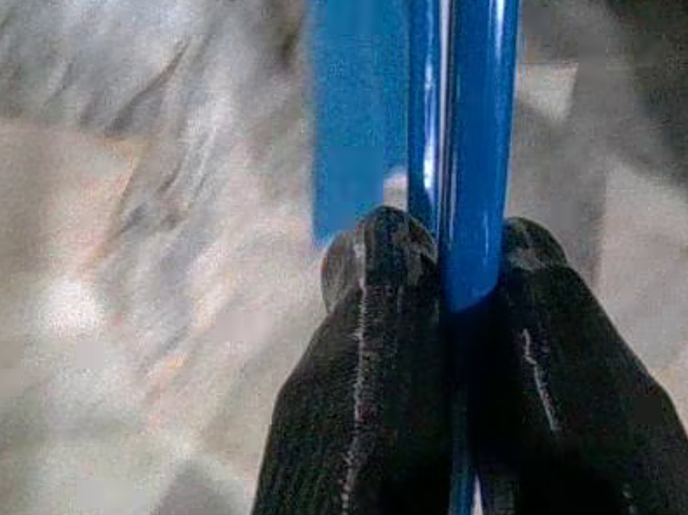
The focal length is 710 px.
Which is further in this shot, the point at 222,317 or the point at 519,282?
the point at 222,317

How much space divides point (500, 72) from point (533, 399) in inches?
1.24

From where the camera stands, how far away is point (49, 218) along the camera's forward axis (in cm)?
91.6

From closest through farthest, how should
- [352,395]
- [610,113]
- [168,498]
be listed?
[352,395], [168,498], [610,113]

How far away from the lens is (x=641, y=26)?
0.967 meters

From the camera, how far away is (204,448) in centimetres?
78.9

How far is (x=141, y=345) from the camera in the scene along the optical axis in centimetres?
84.2

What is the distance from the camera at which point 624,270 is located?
0.825m

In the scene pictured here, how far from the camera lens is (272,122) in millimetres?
948

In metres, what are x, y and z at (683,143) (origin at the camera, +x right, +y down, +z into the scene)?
(0.437, -0.146, 0.884)

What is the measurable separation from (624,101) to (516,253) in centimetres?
93.3

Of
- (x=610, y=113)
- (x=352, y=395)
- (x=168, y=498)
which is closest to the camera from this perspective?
(x=352, y=395)

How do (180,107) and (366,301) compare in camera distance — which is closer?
(366,301)

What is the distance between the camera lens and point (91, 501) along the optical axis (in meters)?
0.788

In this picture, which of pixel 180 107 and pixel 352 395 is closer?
pixel 352 395

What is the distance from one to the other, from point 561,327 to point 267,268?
0.803 metres

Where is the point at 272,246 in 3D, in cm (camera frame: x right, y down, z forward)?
(-8.7, -1.4, 87.4)

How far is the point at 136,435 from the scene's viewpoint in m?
0.805

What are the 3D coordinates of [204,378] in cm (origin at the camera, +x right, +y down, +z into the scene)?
(-15.7, 13.6, 81.8)

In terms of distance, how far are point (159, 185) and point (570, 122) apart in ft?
1.774

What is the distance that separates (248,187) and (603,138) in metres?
0.463

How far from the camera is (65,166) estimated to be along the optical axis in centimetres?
94.5

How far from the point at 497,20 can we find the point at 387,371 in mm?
35
